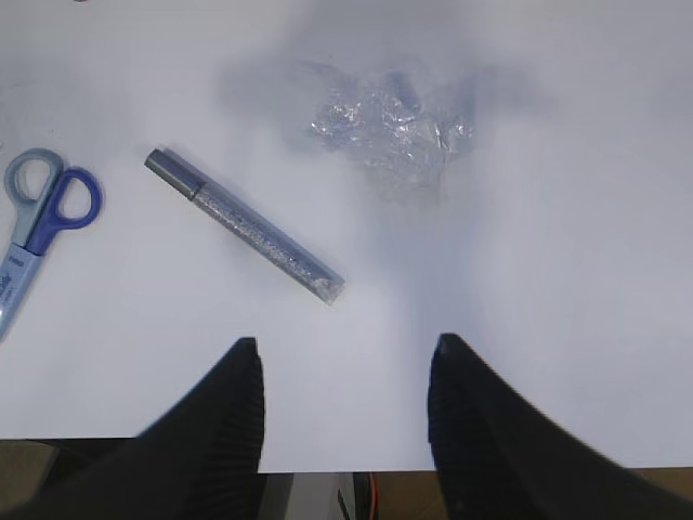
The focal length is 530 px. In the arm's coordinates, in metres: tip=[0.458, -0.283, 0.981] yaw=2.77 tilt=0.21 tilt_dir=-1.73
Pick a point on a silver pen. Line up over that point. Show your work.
Silver pen: at (210, 197)
Where the gripper would land: (351, 212)
Error right in the picture ≈ -0.079 m
Error up in the picture ≈ 0.009 m
Picture right, in the arm's axes = (cos(yaw), sin(yaw)) = (cos(2.77), sin(2.77)) = (-0.932, 0.363)
Picture up, in the arm's axes = (-sin(yaw), cos(yaw)) = (-0.363, -0.932)
Move = error right · picture right + error up · picture up = -0.079 · (-0.932, 0.363) + 0.009 · (-0.363, -0.932) = (0.070, -0.037) m
Target = tip + move = (0.458, -0.283) + (0.070, -0.037) = (0.528, -0.320) m
Length of the move = √(0.070² + (-0.037)²) = 0.079 m
Already lined up (within 0.02 m)? 0.079 ≥ 0.02, so no
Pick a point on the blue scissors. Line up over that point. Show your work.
Blue scissors: at (39, 217)
Where the gripper would land: (351, 212)
Error right in the picture ≈ -0.177 m
Error up in the picture ≈ -0.003 m
Picture right, in the arm's axes = (cos(yaw), sin(yaw)) = (cos(2.77), sin(2.77)) = (-0.932, 0.363)
Picture up, in the arm's axes = (-sin(yaw), cos(yaw)) = (-0.363, -0.932)
Move = error right · picture right + error up · picture up = -0.177 · (-0.932, 0.363) + (-0.003) · (-0.363, -0.932) = (0.166, -0.061) m
Target = tip + move = (0.458, -0.283) + (0.166, -0.061) = (0.624, -0.344) m
Length of the move = √(0.166² + (-0.061)²) = 0.177 m
Already lined up (within 0.02 m)? 0.177 ≥ 0.02, so no
